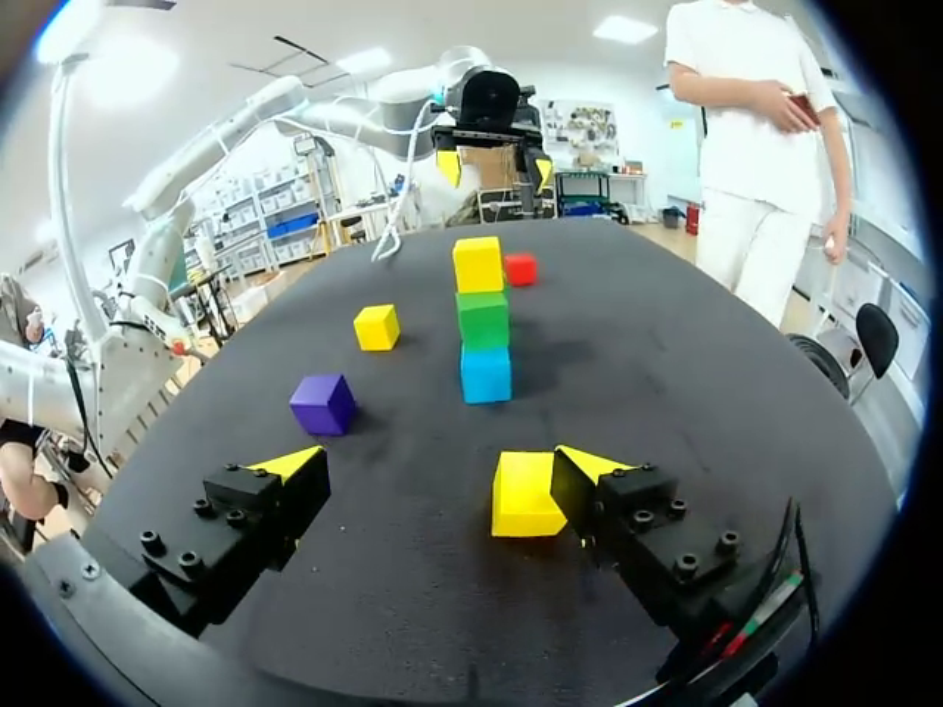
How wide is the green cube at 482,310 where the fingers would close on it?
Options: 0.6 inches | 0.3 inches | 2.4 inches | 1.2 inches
1.2 inches
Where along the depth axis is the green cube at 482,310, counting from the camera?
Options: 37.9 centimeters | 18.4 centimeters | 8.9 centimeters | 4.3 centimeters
18.4 centimeters
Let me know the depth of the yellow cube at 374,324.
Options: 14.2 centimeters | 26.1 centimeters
26.1 centimeters
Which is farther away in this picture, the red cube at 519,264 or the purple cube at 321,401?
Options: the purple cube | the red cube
the red cube
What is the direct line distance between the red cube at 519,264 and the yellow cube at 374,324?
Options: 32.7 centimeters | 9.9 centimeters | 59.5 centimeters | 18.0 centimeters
18.0 centimeters
